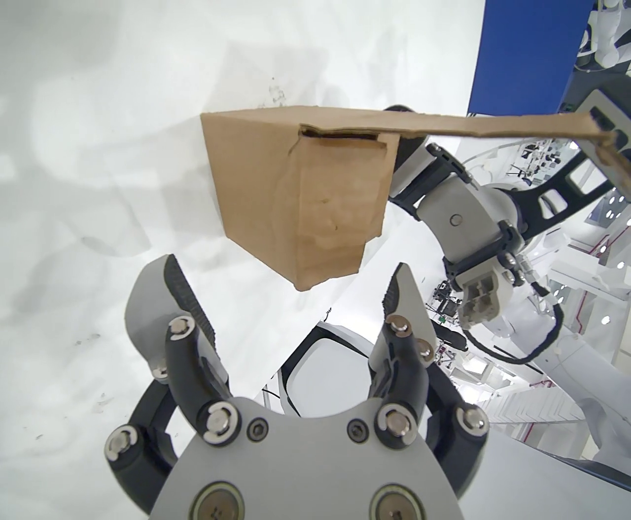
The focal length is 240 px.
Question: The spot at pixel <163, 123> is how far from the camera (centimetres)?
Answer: Roughly 11.8 cm from the viewpoint.

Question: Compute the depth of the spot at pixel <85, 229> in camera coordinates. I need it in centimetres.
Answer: Around 11.3 cm.

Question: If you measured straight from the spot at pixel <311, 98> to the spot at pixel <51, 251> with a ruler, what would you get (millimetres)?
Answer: They're about 189 mm apart.

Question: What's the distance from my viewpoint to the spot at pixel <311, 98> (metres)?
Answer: About 0.176 m.

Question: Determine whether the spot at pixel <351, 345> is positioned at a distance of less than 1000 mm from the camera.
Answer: yes

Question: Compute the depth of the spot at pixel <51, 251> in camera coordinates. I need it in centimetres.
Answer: 10.7 cm or so.

